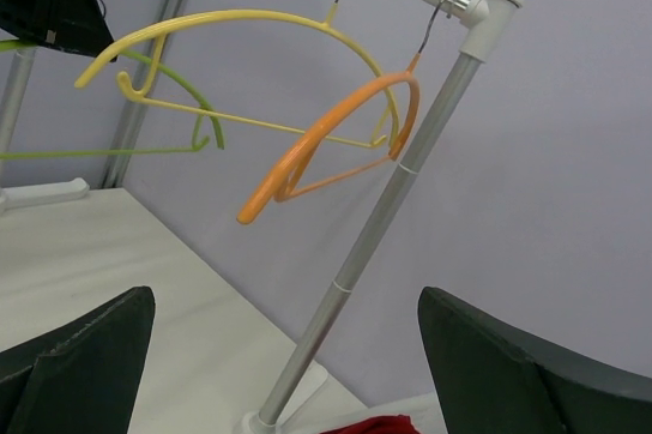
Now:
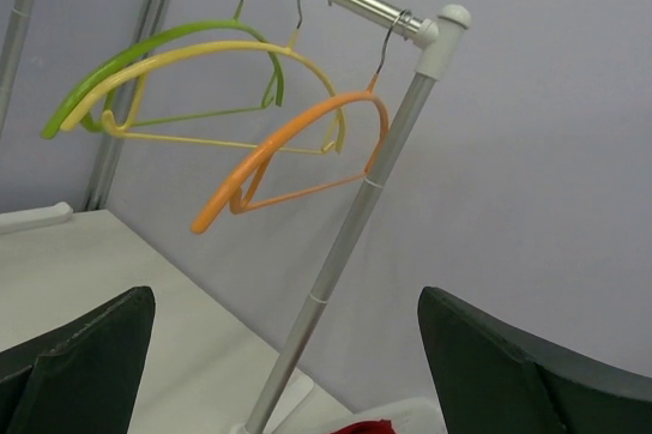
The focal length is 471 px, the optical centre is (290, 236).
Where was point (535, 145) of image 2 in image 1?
[575, 138]
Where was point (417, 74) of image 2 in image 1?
[462, 55]
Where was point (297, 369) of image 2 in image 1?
[314, 360]
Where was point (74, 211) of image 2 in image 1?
[91, 188]
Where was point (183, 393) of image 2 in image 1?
[196, 377]
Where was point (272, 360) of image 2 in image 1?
[289, 349]
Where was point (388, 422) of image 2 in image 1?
[407, 417]
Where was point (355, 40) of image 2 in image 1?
[389, 21]
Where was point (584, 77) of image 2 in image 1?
[634, 67]
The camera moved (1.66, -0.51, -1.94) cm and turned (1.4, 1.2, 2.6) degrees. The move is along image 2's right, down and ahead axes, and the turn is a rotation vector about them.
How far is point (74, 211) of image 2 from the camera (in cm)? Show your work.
Same point in image 1: (91, 188)
Lens distortion: small
Without the rotation = (91, 188) rotated by (-1.4, -1.2, -2.6) degrees = (78, 209)
Disparity in x = 78 - 74 = 4 px, too small to triangulate
Estimated depth ≈ 97.2 cm
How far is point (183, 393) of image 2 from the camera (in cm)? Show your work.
Same point in image 1: (196, 377)
Lens distortion: small
Without the rotation = (196, 377) rotated by (-1.4, -1.2, -2.6) degrees = (192, 395)
Disparity in x = 192 - 183 = 9 px, too small to triangulate
Estimated depth ≈ 65.6 cm
